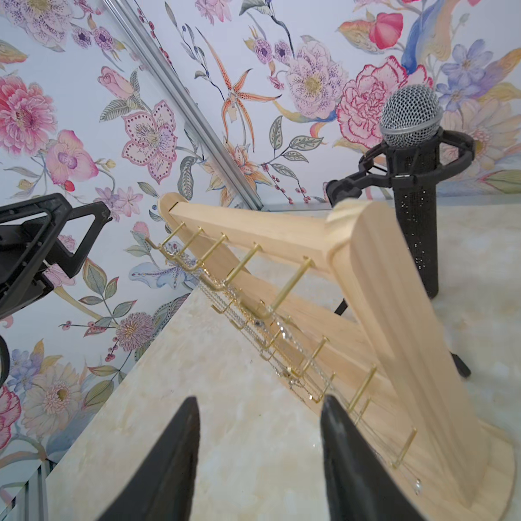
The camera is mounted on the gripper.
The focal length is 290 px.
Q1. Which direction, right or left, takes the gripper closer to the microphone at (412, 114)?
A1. Right.

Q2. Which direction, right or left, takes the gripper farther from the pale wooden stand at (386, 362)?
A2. Left.

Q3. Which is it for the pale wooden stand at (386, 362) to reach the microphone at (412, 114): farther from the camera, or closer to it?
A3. Farther.

